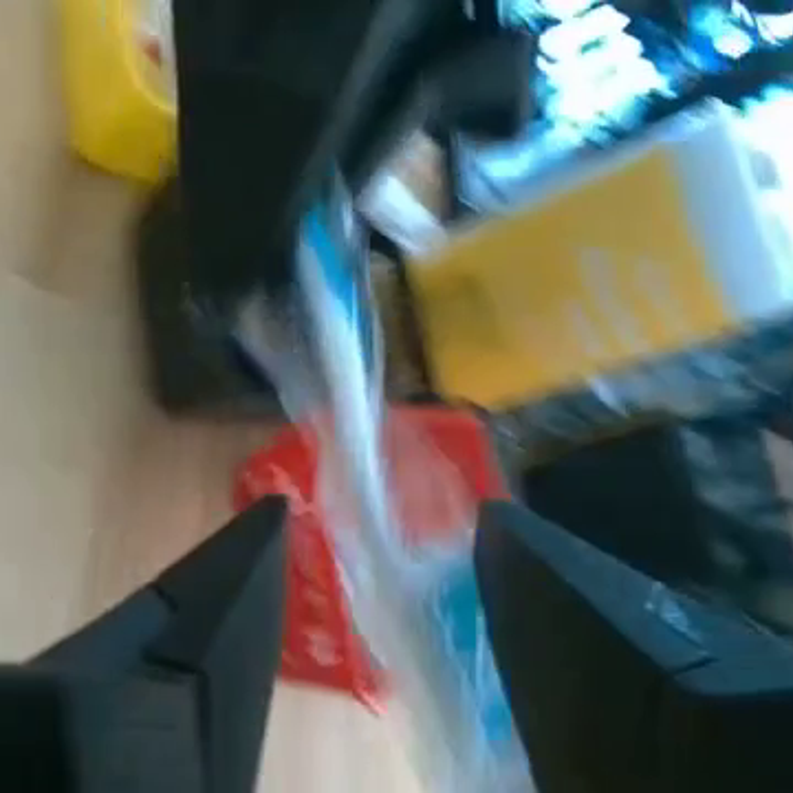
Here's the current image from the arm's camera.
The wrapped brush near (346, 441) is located 1.5 centimeters from the end effector's fingertips.
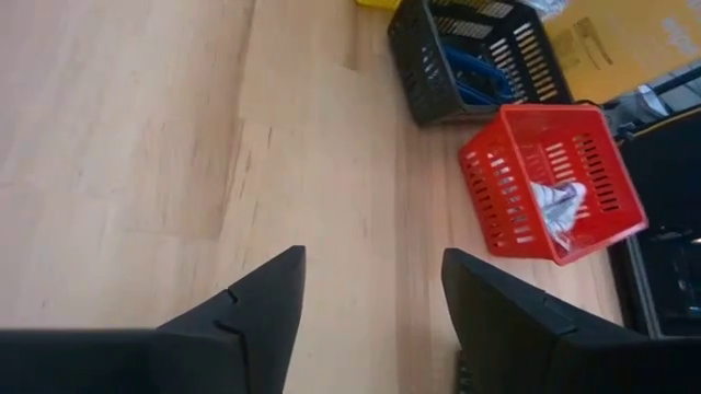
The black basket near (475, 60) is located 26.2 centimeters from the end effector's fingertips.
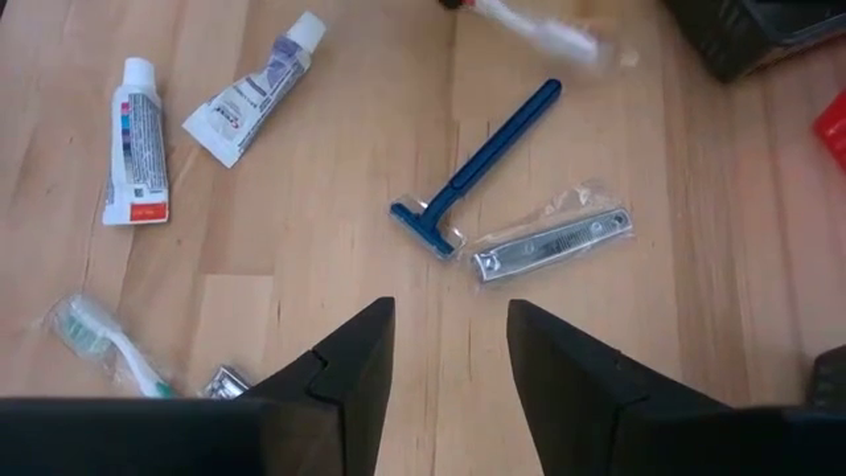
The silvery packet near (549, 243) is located 11.0 centimeters from the end effector's fingertips.
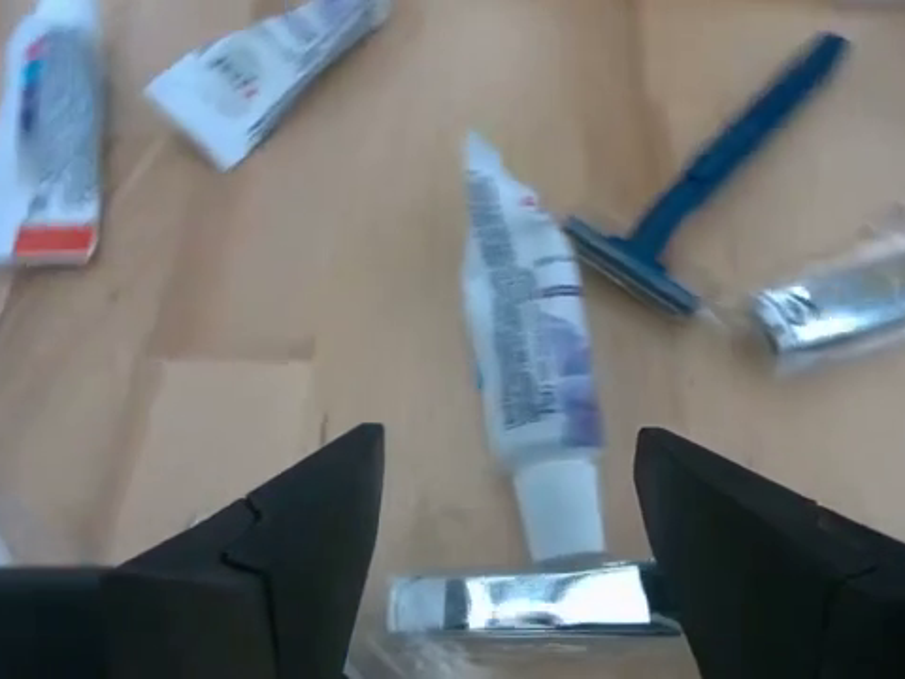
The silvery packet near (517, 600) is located 3.5 centimeters from the end effector's fingertips.
